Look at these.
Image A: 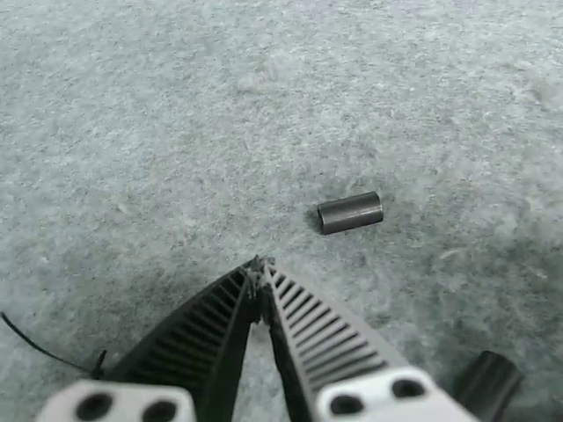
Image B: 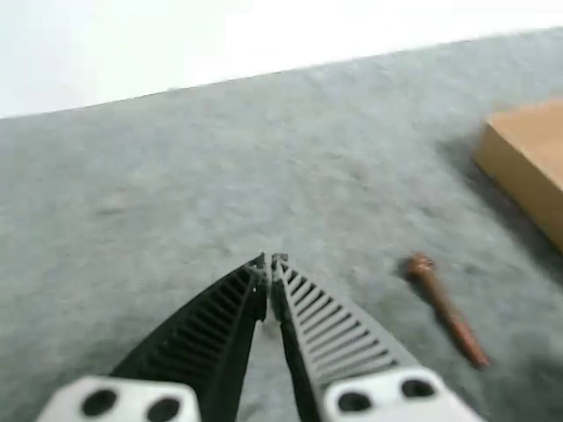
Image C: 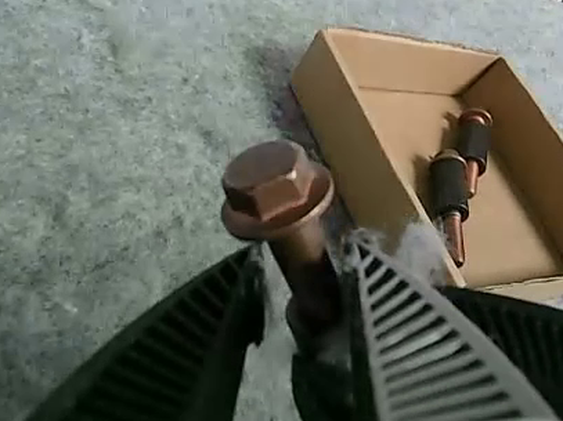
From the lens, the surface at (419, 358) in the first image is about 7.2 inches away.
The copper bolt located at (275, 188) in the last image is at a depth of 4.2 inches.
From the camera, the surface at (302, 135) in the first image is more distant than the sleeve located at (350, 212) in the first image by 2.1 inches.
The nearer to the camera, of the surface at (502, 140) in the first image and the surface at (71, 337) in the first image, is the surface at (71, 337) in the first image.
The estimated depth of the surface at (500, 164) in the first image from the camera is 9.4 inches.
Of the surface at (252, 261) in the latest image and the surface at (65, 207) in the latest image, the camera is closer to the surface at (252, 261) in the latest image.
